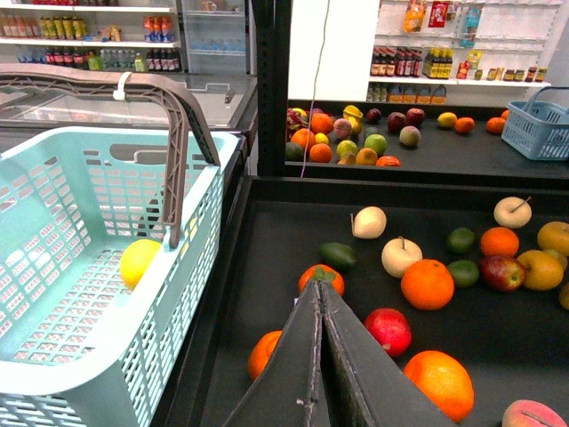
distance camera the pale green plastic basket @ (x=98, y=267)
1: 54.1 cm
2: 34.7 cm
1
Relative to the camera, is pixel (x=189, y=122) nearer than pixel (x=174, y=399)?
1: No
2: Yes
2
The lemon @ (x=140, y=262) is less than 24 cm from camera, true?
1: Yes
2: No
2
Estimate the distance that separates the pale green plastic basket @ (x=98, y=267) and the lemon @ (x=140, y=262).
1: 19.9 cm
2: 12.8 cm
2
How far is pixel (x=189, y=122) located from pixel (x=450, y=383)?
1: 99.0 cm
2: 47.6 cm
2
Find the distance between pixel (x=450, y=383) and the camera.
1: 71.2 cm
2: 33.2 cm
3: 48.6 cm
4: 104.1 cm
3
